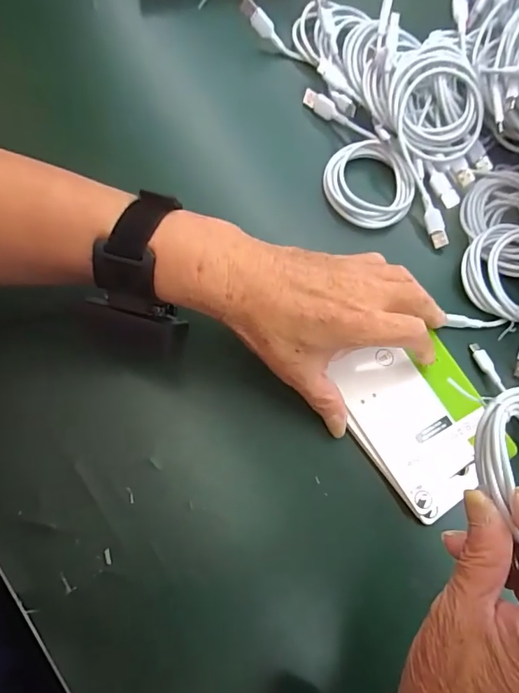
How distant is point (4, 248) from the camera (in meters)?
0.315

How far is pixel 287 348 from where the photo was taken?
1.060ft

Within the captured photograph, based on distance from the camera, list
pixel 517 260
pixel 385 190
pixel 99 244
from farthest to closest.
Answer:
pixel 385 190 → pixel 517 260 → pixel 99 244

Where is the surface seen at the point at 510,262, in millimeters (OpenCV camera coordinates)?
(219, -68, 420)

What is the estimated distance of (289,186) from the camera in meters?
0.602

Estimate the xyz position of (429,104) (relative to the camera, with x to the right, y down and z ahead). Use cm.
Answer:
(15.2, -20.1, 45.5)

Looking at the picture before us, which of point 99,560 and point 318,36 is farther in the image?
point 318,36

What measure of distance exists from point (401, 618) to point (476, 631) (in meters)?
0.125

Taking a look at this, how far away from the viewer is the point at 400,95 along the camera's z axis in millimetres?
456

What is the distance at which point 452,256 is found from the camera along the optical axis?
0.429 metres

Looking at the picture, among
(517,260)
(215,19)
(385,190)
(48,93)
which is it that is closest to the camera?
(517,260)

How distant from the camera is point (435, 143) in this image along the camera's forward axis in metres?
0.444

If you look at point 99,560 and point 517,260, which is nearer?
point 99,560

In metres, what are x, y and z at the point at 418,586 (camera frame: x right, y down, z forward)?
(0.114, 0.171, 0.308)

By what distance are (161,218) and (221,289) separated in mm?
55

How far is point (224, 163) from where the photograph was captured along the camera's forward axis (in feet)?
2.067

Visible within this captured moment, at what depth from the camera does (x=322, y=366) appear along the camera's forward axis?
0.334 meters

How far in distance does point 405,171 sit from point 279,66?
6.75 inches

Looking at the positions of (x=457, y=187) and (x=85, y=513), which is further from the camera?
(x=457, y=187)

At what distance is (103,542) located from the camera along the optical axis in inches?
12.58

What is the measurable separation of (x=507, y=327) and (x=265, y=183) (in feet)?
1.115

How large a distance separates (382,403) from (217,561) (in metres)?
0.169

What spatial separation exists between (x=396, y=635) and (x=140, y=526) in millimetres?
192
